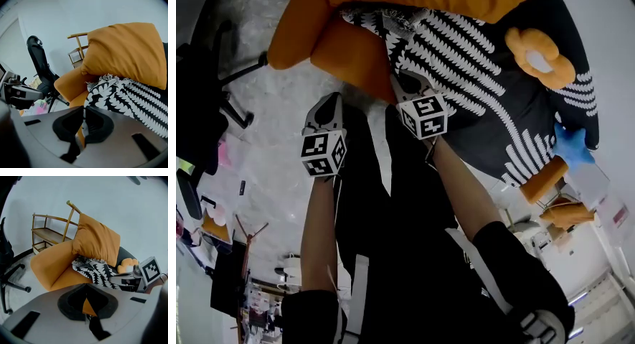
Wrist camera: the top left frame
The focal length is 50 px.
the big orange cushion at [125, 52] z distance from camera = 14.3 cm
camera-nearest of the spot at [96, 47] and the spot at [81, 71] = the spot at [96, 47]
larger camera distance the spot at [54, 101] or the spot at [94, 47] = the spot at [54, 101]
viewer distance to the spot at [108, 55] = 18.5 cm
the spot at [51, 99] range from camera = 97.9 cm
lens-to-spot at [82, 40] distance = 73.1 cm
estimated 3D distance, the spot at [94, 47] to the spot at [81, 71] = 16.8 cm
